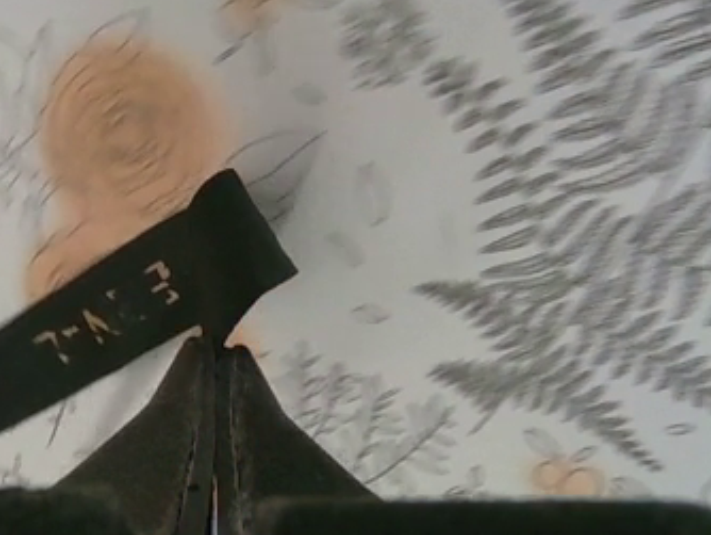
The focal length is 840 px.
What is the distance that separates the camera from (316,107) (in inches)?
6.87

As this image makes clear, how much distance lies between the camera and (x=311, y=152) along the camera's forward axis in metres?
0.177

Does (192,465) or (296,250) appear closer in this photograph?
(192,465)

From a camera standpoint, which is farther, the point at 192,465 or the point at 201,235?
the point at 201,235

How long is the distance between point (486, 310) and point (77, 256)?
0.096 meters

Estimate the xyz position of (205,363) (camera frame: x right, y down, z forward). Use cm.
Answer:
(-2.4, 1.5, 12.9)

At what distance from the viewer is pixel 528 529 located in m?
0.036

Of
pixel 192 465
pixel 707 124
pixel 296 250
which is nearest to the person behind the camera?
pixel 192 465

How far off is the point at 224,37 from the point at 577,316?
0.303ft

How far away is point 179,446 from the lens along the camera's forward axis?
93 mm

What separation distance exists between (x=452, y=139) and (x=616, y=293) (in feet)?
0.145

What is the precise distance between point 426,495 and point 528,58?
9.8 centimetres

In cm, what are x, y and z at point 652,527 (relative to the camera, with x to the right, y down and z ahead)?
(1.2, 1.1, 3.6)

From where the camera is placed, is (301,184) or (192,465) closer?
(192,465)

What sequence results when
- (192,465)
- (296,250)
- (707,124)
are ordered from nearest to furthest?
(192,465) → (707,124) → (296,250)

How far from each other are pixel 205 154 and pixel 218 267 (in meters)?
0.025

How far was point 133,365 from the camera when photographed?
0.662 feet

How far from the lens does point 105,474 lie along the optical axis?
84 millimetres

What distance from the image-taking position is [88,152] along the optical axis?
0.614ft

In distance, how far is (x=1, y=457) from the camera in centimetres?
21.9

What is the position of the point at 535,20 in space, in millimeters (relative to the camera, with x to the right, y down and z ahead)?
(33, -46, 162)

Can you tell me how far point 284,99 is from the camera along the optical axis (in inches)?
6.90
